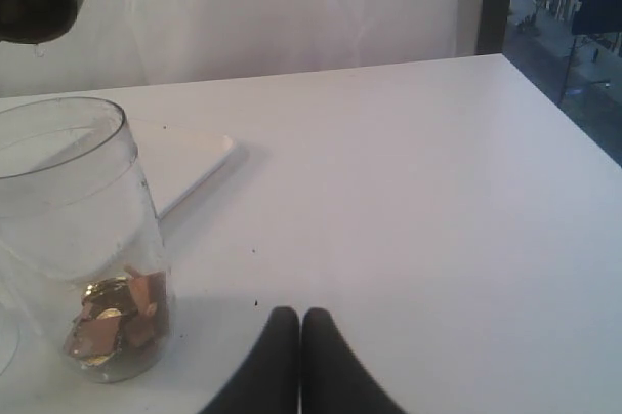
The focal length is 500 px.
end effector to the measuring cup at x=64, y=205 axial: 11.1 cm.
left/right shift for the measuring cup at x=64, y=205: 10.0 cm left.
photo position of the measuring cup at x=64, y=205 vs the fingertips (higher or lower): Higher.
